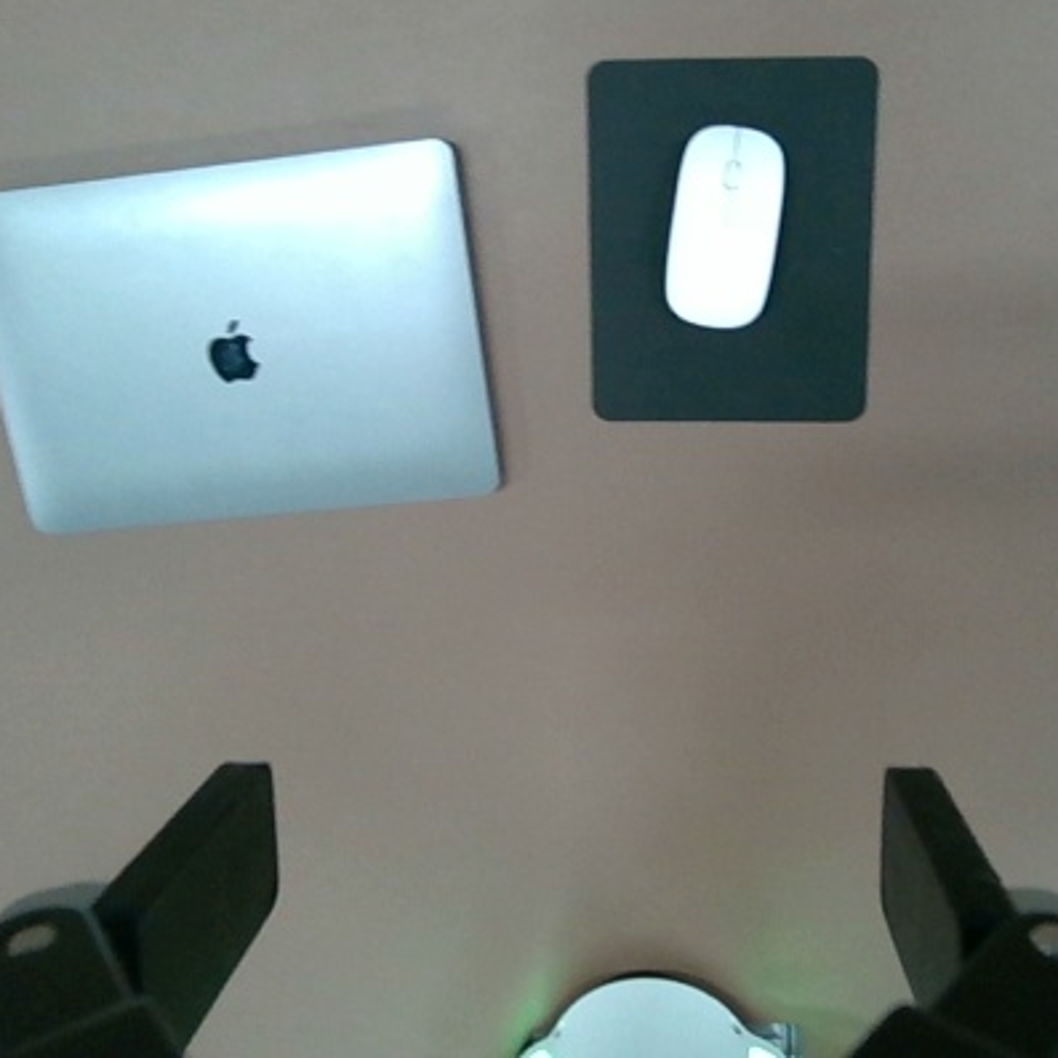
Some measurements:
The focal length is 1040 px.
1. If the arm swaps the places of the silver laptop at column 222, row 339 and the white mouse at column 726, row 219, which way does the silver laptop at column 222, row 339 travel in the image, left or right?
Right.
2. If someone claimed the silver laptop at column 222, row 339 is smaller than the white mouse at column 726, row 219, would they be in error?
Yes.
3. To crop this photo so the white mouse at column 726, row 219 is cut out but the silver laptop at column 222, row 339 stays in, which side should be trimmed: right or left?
Right.
